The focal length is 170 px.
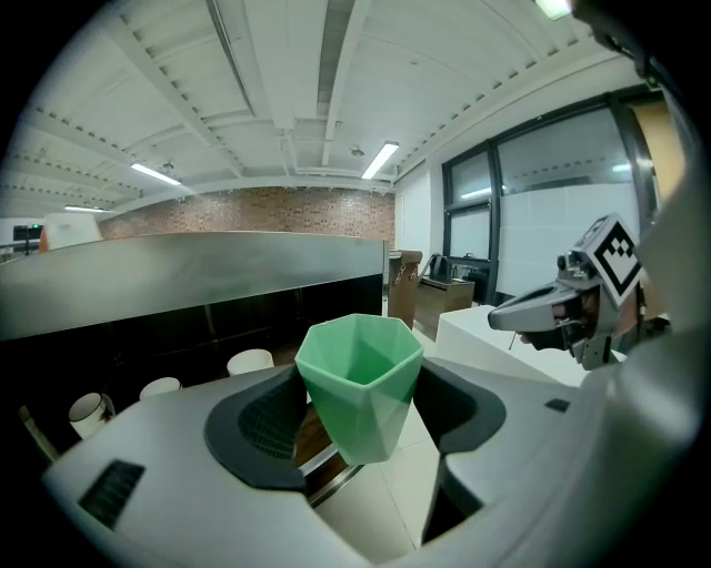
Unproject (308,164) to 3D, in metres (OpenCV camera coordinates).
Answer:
(-0.922, -2.209, 2.701)

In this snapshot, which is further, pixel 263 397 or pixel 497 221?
pixel 497 221

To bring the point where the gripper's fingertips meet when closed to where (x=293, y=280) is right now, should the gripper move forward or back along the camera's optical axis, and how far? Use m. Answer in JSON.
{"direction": "forward", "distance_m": 0.110}

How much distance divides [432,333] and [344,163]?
3.424 meters

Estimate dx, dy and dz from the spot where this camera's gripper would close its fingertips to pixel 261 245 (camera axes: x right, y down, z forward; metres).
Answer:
(-0.121, -0.097, 0.070)

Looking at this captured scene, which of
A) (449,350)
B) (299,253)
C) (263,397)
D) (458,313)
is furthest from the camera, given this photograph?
(458,313)

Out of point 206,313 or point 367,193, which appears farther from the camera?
point 367,193

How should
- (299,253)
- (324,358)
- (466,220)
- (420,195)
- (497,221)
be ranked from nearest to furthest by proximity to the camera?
(324,358)
(299,253)
(497,221)
(466,220)
(420,195)

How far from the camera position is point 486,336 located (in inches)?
34.98

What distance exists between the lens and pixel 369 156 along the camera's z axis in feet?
9.103

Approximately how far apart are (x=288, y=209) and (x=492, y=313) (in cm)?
370.2

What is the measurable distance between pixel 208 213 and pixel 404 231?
4166mm

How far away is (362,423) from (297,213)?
3.691 meters

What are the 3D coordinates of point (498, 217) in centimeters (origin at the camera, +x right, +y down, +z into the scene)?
(177.5, -81.7, 168.0)

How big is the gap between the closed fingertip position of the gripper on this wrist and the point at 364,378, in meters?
0.036

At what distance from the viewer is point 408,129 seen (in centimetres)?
192.8

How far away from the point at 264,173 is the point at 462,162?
3.643 metres

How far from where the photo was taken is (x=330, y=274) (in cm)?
26.9

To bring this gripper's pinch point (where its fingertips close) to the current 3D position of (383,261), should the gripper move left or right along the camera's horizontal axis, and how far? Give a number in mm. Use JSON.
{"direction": "right", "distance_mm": 53}

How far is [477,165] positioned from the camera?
6.123ft

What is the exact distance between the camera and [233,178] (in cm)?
265.5

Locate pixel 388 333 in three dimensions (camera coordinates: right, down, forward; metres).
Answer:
(0.023, 0.038, 0.120)

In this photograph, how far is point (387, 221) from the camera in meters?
3.818

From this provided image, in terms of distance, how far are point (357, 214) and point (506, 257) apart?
115.18 inches

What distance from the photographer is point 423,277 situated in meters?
2.070

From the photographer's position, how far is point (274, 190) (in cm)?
298.4

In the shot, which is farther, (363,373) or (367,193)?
(367,193)
